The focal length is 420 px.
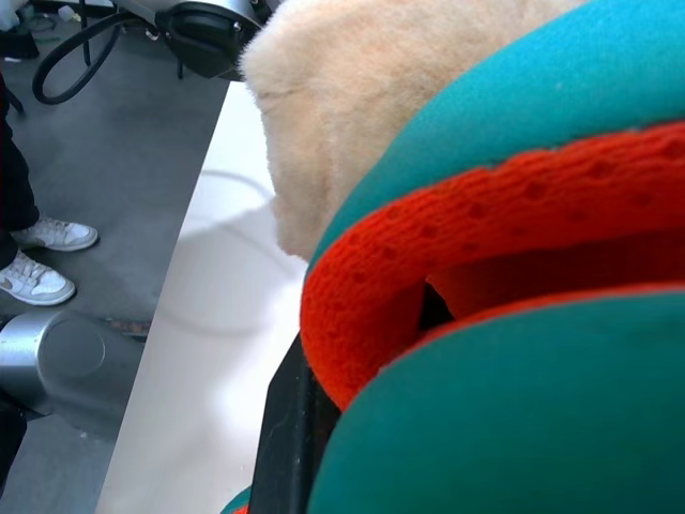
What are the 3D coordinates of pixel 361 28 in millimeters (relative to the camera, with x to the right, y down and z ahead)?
(4, -37, 68)

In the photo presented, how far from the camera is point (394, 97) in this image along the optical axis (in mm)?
66

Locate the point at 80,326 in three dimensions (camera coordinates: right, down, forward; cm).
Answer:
(-22.3, 6.0, 36.8)

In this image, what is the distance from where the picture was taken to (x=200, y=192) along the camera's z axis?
1.152ft

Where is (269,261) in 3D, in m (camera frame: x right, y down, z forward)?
(-0.049, 0.003, 0.307)

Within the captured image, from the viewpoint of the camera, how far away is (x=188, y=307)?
0.912 ft

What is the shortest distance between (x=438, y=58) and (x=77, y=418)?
429mm

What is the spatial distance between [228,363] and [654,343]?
0.241m

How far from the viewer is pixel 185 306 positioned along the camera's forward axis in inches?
10.96

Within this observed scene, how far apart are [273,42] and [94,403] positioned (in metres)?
0.394

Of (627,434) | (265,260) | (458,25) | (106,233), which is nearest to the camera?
(627,434)

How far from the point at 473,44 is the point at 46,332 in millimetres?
385

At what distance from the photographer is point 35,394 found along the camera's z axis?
0.334 m

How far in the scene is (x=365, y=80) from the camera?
2.66 inches

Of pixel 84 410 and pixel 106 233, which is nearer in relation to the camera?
pixel 84 410

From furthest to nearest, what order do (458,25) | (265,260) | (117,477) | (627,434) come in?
(265,260) > (117,477) > (458,25) > (627,434)

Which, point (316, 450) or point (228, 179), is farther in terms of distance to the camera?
point (228, 179)

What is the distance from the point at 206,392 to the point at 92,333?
193 millimetres

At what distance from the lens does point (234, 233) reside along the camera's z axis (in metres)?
0.323

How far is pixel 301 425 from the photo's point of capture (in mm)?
60

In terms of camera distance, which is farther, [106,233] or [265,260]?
[106,233]

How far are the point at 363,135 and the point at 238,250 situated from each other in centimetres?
25.9

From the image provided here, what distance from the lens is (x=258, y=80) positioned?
7.7cm
